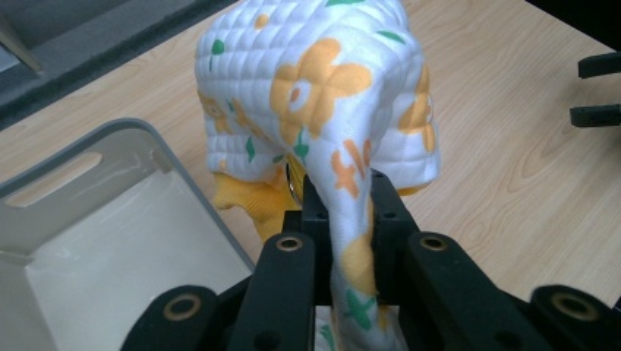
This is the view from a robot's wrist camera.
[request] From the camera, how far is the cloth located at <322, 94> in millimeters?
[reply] Around 83 millimetres.
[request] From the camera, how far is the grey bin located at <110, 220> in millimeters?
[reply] Around 338 millimetres.
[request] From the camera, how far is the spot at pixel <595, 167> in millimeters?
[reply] Around 365 millimetres.
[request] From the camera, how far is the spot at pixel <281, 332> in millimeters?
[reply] Around 50 millimetres.
